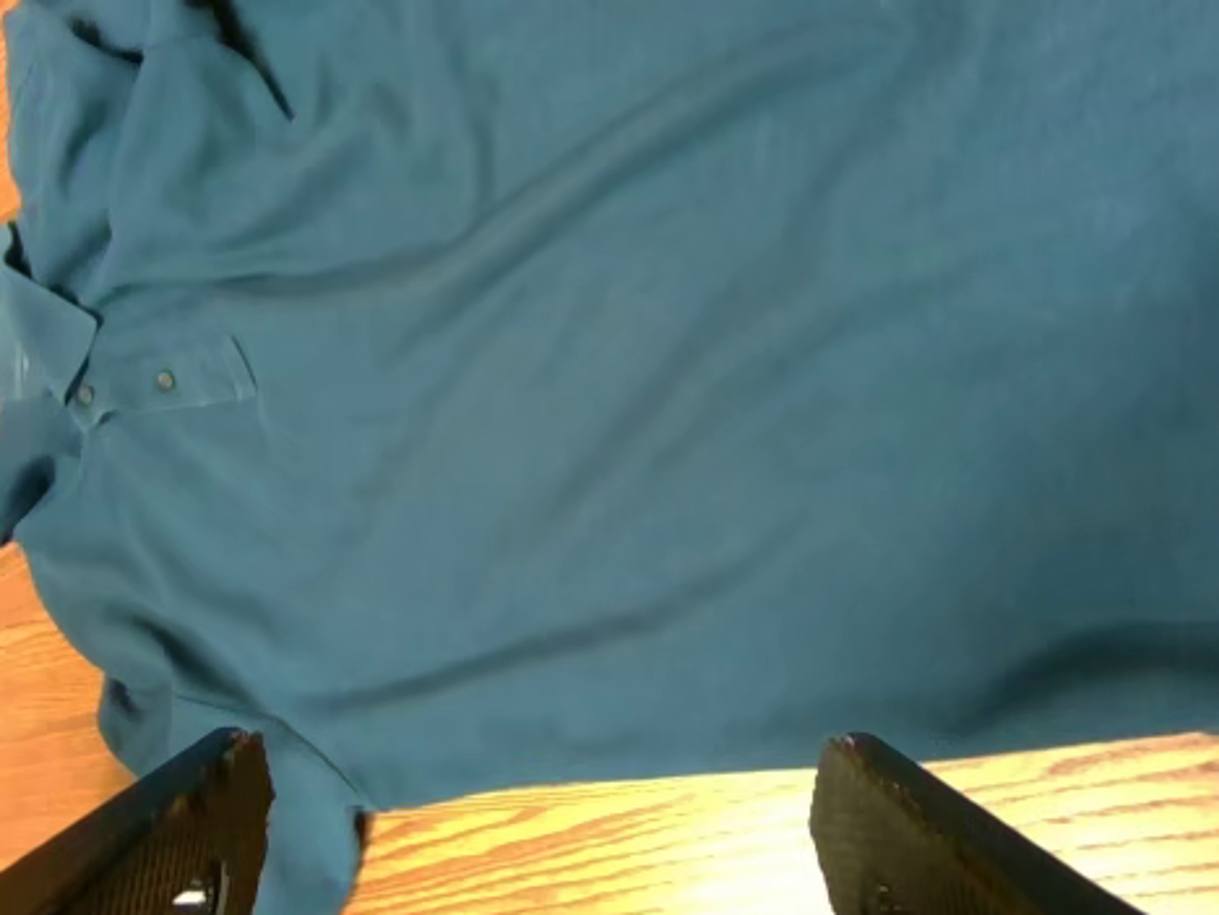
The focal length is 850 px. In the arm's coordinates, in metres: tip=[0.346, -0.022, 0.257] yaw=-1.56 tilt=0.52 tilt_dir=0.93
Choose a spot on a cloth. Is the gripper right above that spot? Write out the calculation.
Cloth: pixel (683, 381)
Where the gripper would land: (823, 481)
Error right in the image ≈ -0.059 m
Error up in the image ≈ 0.039 m
Image right, in the arm's axes = (cos(yaw), sin(yaw)) = (cos(-1.56), sin(-1.56)) = (0.011, -1.000)
Image up, in the arm's axes = (-sin(yaw), cos(yaw)) = (1.000, 0.011)
Move = error right × image right + error up × image up = -0.059 × (0.011, -1.000) + 0.039 × (1.000, 0.011) = (0.038, 0.059) m
Goal = tip + move = (0.346, -0.022) + (0.038, 0.059) = (0.384, 0.037) m
Length of the move = √(0.038² + 0.059²) = 0.070 m
Lined up (within 0.02 m)? 0.070 ≥ 0.02, so no
